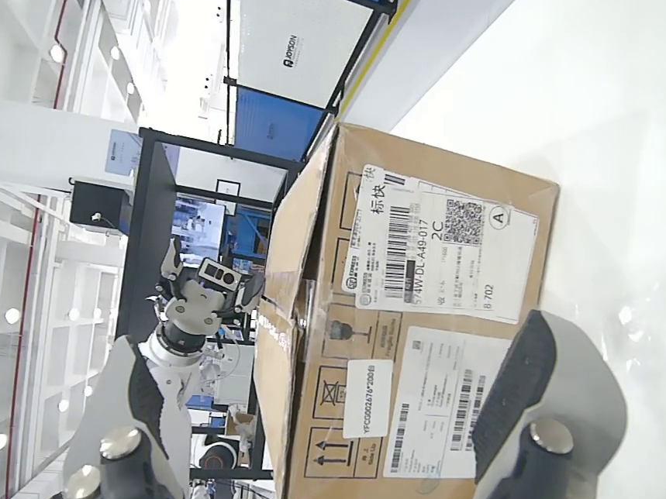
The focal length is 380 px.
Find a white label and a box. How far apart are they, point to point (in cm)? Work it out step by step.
White label: pixel (448, 373), depth ≈ 24.4 cm
Box: pixel (406, 256), depth ≈ 23.1 cm
Offset across the image ≈ 8.0 cm
Depth offset = 24.4 - 23.1 = 1.3 cm
Distance = √(offset across the image² + depth offset²) = √(8.0² + 1.3²) = 8.1 cm
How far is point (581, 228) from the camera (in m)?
0.23
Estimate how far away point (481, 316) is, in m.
0.25
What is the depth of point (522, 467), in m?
0.07
